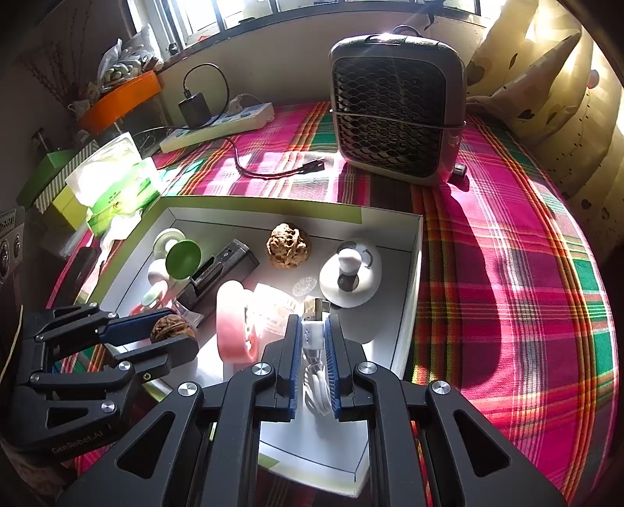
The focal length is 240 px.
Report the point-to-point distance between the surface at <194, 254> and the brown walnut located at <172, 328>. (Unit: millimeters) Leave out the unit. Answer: 69
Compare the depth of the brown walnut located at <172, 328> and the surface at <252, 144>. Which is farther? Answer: surface at <252, 144>
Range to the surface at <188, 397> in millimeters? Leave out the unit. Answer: 60
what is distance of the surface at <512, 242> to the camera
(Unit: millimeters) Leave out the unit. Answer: 144
